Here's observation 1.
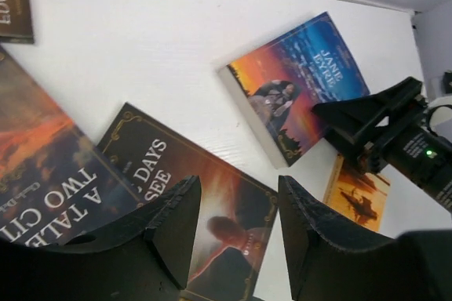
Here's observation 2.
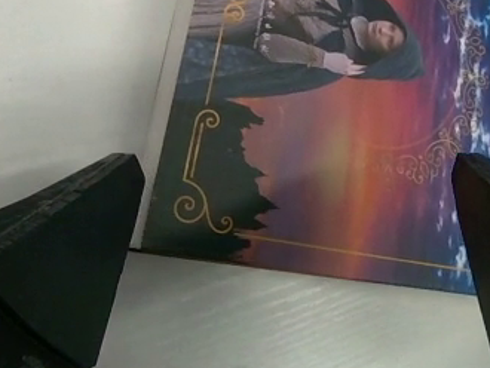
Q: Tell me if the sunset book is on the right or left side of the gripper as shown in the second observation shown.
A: right
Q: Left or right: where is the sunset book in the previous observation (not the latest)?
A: right
